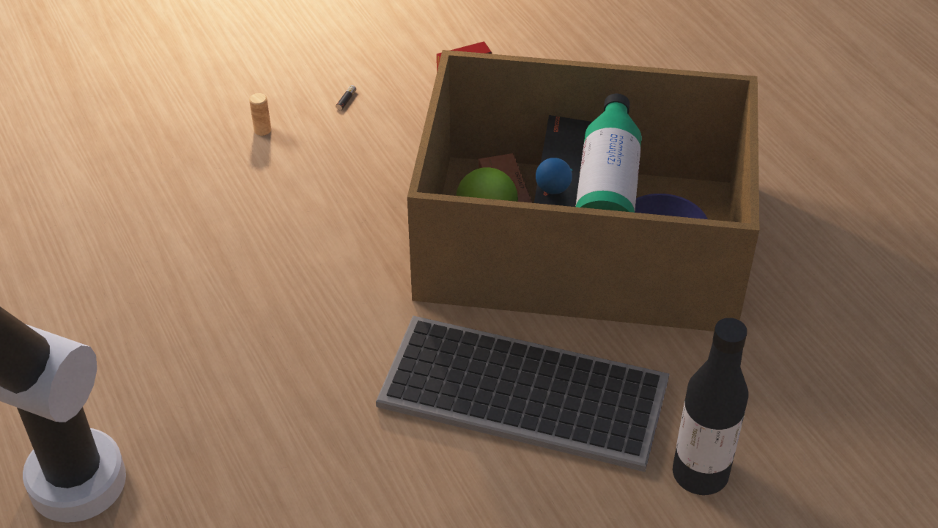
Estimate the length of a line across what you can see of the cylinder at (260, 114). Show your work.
Actual span ≈ 5.9 cm
Edges: (257, 93), (263, 135)
Span in the image = √((263 - 257)² + (135 - 93)²) = 42 px
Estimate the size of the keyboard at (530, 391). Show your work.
Actual span ≈ 29.9 cm
Edges: (394, 359), (656, 422)
Span in the image = √((656 - 394)² + (422 - 359)²) = 269 px
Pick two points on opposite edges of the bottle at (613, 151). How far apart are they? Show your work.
Actual span ≈ 6.4 cm
Edges: (583, 149), (640, 154)
Span in the image = √((640 - 583)² + (154 - 149)²) = 57 px
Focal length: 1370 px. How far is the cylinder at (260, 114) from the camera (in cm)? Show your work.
Distance = focal length · actual span / span in the image = 1370 · 5.9 / 42 = 192.5 cm
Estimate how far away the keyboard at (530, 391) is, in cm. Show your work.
Distance = focal length · actual span / span in the image = 1370 · 29.9 / 269 = 152.3 cm
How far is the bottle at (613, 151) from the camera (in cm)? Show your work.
Distance = focal length · actual span / span in the image = 1370 · 6.4 / 57 = 153.8 cm
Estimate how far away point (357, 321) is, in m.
1.590
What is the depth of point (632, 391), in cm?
149.8
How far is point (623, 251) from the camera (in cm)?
150.4
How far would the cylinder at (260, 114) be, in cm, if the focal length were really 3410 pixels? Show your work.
Distance = focal length · actual span / span in the image = 3410 · 5.9 / 42 = 479.0 cm
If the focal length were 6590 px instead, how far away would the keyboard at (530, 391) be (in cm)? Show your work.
Distance = focal length · actual span / span in the image = 6590 · 29.9 / 269 = 732.5 cm
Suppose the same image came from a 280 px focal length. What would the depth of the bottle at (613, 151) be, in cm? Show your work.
Distance = focal length · actual span / span in the image = 280 · 6.4 / 57 = 31.4 cm
